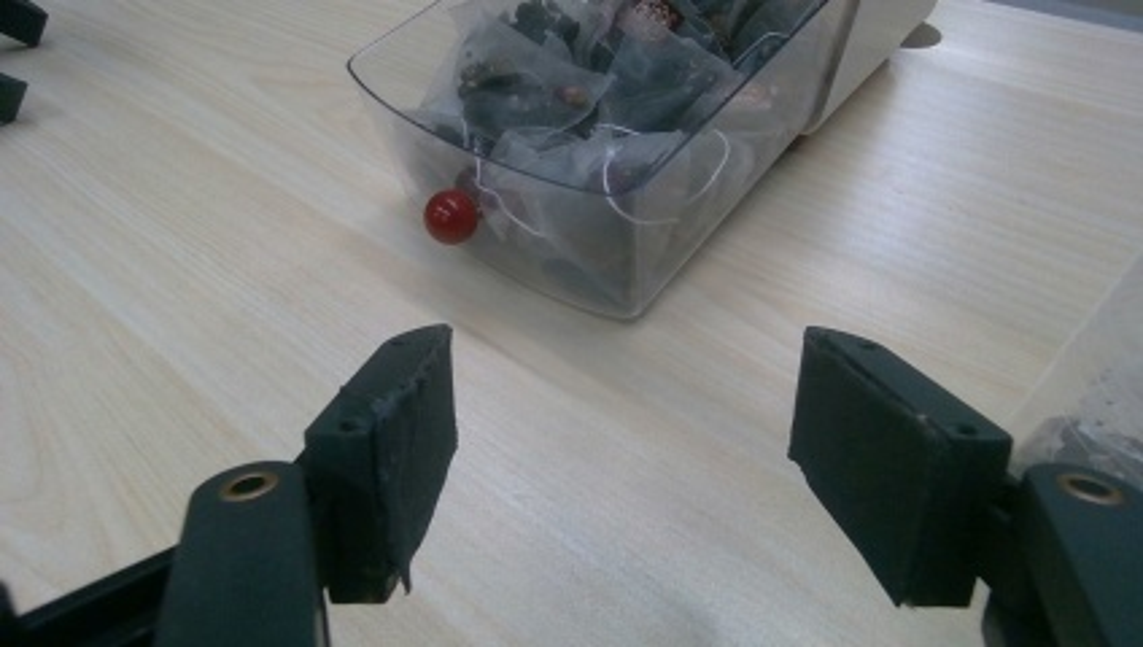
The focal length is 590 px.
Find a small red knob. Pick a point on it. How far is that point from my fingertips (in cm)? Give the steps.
Where the fingertips would meet: pixel (616, 357), depth ~ 11.2 cm
Small red knob: pixel (451, 214), depth ~ 18.4 cm
Forward = object depth - fingertip depth = 18.4 - 11.2 = 7.2 cm
Right of the fingertips ~ -4.6 cm
Down from the fingertips ~ -4.1 cm
Straight-line distance = sqrt(forward**2 + right**2 + down**2) = sqrt(7.2**2 + (-4.6)**2 + (-4.1)**2) = 9.5 cm
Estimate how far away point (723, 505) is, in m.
0.158
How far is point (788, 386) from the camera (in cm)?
18.4
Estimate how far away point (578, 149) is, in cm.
17.4
